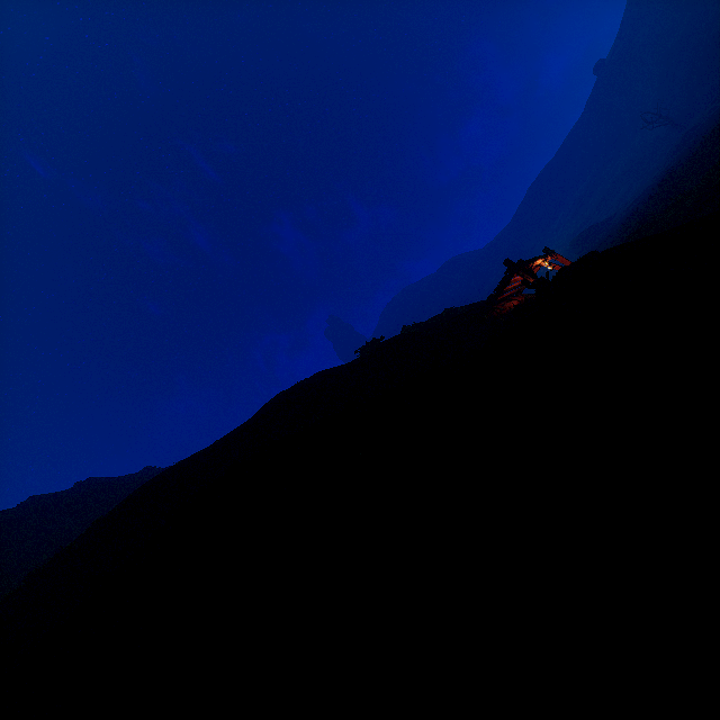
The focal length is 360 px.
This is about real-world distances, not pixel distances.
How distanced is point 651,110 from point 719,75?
18544 millimetres

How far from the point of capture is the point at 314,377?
47.6ft

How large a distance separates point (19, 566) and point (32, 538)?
2590 mm

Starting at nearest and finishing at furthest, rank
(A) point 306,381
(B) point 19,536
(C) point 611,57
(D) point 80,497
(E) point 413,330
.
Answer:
(A) point 306,381, (E) point 413,330, (B) point 19,536, (D) point 80,497, (C) point 611,57

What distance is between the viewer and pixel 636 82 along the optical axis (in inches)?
2584

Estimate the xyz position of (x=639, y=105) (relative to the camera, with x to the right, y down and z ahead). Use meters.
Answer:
(51.40, -46.85, 66.19)

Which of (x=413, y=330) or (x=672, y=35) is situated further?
(x=672, y=35)

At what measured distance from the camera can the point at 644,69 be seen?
6294 cm

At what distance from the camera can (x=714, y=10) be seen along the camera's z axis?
4784 centimetres

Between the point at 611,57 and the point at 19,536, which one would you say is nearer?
the point at 19,536

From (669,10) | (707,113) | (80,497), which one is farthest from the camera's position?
(669,10)

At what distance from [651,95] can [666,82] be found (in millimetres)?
4815

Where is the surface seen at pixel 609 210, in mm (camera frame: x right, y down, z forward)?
(42807, -25607, 61844)

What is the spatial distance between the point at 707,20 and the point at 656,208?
49938mm

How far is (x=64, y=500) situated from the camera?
1080 inches

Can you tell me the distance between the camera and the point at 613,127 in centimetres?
7656

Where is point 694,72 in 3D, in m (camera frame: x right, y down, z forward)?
(45.58, -39.15, 49.03)

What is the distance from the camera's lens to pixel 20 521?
24.8 meters

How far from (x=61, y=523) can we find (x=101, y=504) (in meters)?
2.52

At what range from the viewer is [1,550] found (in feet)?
72.6

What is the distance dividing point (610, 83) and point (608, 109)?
4.72m

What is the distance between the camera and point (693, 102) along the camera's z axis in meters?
49.9

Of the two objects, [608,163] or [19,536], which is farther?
[608,163]
